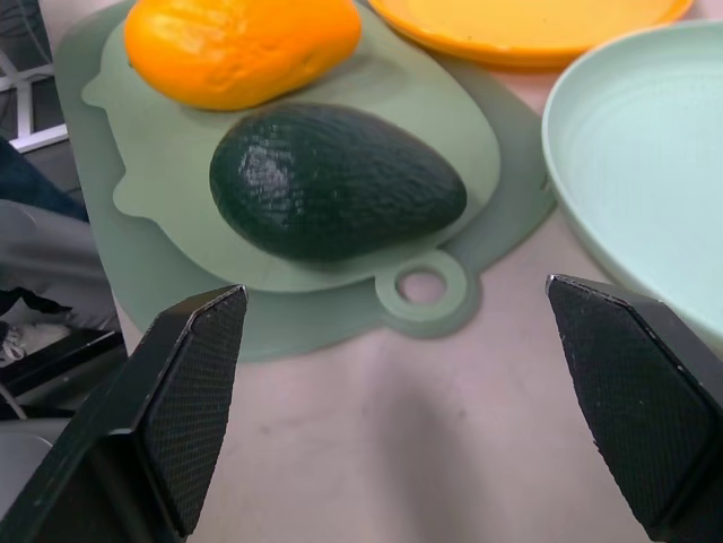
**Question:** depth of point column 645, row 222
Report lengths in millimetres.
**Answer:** 167 millimetres, roughly.

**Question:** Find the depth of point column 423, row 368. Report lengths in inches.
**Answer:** It's 5.7 inches away.

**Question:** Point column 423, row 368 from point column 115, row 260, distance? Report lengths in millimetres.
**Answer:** Just about 128 millimetres.

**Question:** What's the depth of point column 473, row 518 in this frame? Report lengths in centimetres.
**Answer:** Approximately 12.0 centimetres.

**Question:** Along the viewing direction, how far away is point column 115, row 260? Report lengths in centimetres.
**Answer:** Point column 115, row 260 sits about 17.8 centimetres away.

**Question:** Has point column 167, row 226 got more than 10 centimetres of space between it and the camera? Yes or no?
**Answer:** yes

